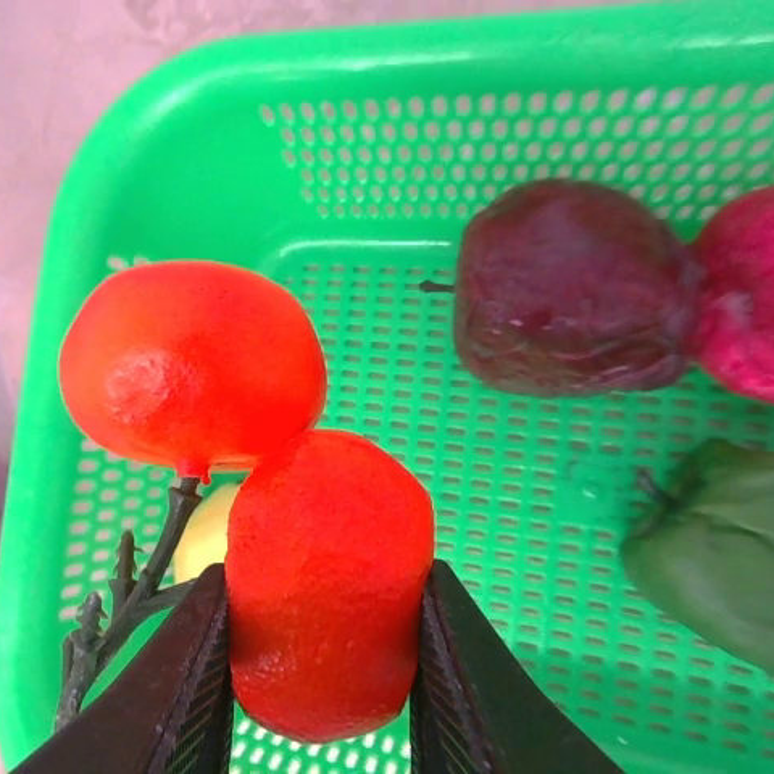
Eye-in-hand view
**Question:** Is the orange toy fruit at (x=331, y=520) slimmer than 0.01 meters?
**Answer:** No.

**Question:** If the orange toy fruit at (x=331, y=520) were slid to the green basket at (x=316, y=160), which way would it move in the image, down or up?
**Answer:** Up.

**Question:** Against the orange toy fruit at (x=331, y=520) as a reference, what is the depth of the green basket at (x=316, y=160) relative to the camera? Answer farther or closer.
**Answer:** Farther.

